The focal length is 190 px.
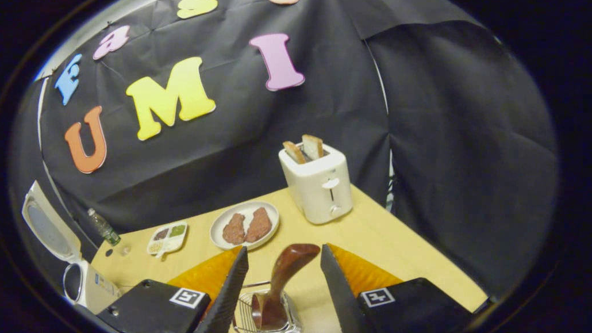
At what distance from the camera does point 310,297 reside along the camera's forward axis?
232 millimetres

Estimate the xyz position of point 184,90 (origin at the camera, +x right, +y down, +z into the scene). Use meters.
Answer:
(-0.428, -0.349, 0.567)

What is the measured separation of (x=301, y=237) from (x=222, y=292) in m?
0.34

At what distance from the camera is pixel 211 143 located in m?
0.65

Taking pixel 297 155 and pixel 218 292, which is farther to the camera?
pixel 297 155

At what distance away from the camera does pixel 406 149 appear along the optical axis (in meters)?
0.76

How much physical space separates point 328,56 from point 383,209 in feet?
2.34

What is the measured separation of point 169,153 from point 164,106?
0.719ft

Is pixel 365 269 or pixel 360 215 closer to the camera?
pixel 365 269

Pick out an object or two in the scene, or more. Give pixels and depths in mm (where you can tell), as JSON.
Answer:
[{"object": "white plate", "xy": [245, 224], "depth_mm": 473}, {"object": "clear bottle", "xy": [103, 228]}, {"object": "white toaster", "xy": [318, 185], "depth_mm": 372}]

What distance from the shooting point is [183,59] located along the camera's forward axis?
0.52m

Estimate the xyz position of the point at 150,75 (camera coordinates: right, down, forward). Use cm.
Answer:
(-58.6, -45.0, 48.2)

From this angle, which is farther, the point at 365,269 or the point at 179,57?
the point at 179,57

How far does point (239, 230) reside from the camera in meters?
0.44

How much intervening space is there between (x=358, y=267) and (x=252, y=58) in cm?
79.0

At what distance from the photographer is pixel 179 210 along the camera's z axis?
0.66 metres

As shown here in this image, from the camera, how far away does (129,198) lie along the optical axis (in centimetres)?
54.9

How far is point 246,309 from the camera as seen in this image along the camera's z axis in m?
0.21
